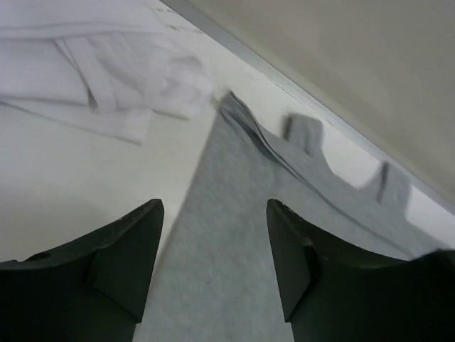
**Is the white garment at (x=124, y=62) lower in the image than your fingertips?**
No.

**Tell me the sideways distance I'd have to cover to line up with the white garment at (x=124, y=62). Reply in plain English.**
It comes to 3.1 inches to the left.

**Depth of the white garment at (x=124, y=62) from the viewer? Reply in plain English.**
9.1 inches.

